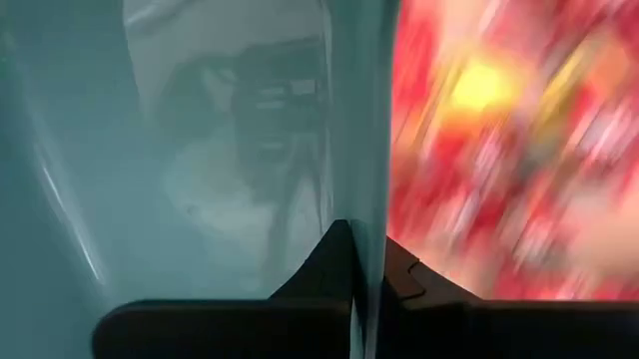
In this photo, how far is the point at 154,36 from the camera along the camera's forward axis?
0.164 meters

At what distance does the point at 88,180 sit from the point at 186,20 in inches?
4.18

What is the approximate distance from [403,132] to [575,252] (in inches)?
6.17

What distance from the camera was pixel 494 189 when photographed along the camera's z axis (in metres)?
0.237

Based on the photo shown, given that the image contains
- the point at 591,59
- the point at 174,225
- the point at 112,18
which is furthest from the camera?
the point at 591,59

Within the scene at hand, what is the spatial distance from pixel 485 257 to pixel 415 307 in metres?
0.219

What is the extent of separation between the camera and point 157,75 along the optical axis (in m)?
0.170

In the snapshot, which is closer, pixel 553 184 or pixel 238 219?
pixel 238 219

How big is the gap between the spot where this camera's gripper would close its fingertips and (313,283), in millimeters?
45

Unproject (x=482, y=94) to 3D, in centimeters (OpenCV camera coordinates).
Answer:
(11.6, -6.4, 23.2)

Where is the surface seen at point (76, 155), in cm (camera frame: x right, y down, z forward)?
(-13.8, -1.6, 18.0)

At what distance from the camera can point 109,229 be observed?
7.53 inches

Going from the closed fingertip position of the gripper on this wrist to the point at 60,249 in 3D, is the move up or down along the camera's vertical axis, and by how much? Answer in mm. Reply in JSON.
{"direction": "down", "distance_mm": 21}

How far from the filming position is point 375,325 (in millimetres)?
71

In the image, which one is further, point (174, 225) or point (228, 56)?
point (174, 225)

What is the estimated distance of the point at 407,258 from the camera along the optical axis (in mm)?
79

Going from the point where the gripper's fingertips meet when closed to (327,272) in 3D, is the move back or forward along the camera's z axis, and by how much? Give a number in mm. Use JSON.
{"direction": "back", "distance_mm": 39}

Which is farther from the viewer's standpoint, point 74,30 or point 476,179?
point 476,179

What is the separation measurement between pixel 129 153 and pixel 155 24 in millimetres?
70

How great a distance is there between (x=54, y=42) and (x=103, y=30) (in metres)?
0.027

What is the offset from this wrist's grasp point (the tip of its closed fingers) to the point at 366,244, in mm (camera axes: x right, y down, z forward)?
(2, -2, -22)

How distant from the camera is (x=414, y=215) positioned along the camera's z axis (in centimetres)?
24.5

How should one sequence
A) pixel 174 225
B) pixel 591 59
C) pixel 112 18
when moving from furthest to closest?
1. pixel 591 59
2. pixel 174 225
3. pixel 112 18

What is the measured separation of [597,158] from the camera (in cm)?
22.8

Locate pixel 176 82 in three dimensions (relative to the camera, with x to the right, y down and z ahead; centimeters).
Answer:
(-7.8, -5.4, 17.1)

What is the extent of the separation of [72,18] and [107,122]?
0.053m

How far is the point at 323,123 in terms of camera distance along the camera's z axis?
17.7 cm
